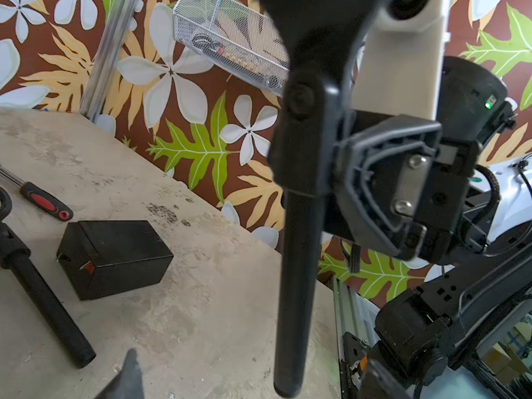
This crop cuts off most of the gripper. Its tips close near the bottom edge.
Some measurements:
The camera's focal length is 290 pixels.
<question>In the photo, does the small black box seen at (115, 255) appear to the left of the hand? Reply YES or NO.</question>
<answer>YES</answer>
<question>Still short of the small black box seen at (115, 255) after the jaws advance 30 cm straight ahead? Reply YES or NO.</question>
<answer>NO</answer>
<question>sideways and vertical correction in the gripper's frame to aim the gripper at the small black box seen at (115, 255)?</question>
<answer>left 15.0 cm, then down 9.1 cm</answer>
